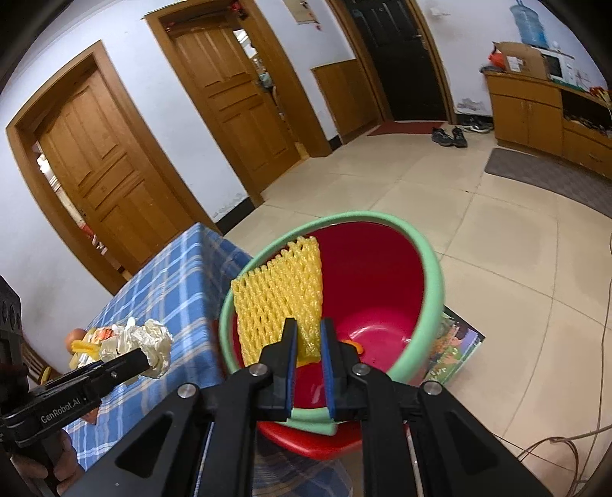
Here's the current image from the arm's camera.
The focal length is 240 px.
1. How far back from the lens is pixel [137, 233], in mm? Roughly is fine. Number only.
1574
2. Given 1000 millimetres, is pixel [262, 228] nearer the camera than that?
nope
3. How far off is pixel [469, 166] from whoever took this picture, in mm? Roughly is fine. Number only.
1135
4. Report the depth value at pixel [430, 129]. (in mm) Roughly is fine. Number only.
1755
